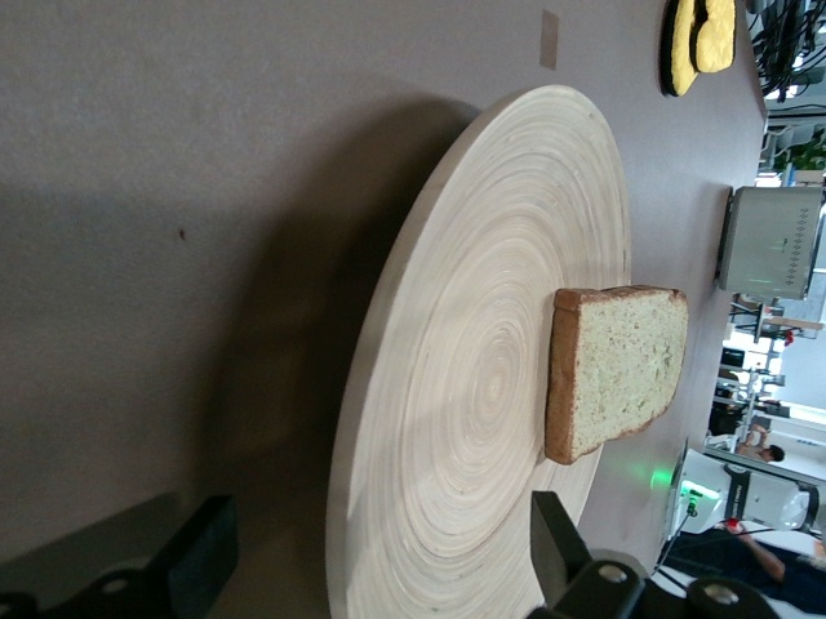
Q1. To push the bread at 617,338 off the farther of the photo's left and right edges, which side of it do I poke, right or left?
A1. Right.

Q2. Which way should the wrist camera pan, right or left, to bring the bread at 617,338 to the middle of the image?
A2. Right.

